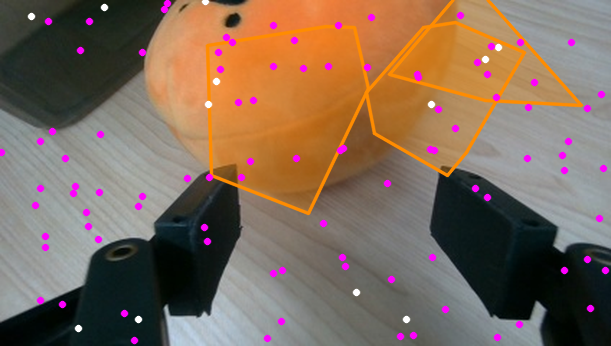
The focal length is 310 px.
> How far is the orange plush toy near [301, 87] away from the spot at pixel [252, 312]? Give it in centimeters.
~11.0 cm
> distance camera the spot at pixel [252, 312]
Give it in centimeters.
~15.1 cm
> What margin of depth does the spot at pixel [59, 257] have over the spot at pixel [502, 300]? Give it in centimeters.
~10.3 cm
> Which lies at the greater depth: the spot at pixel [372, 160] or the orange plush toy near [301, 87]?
the spot at pixel [372, 160]
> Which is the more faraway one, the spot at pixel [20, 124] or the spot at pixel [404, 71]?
the spot at pixel [20, 124]
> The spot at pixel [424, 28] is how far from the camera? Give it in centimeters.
~11.0 cm
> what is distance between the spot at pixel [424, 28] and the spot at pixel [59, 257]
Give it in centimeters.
~21.5 cm
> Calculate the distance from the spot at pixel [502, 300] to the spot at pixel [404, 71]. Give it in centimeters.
~7.6 cm
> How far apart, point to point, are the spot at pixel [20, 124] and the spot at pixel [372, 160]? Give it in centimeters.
~25.2 cm
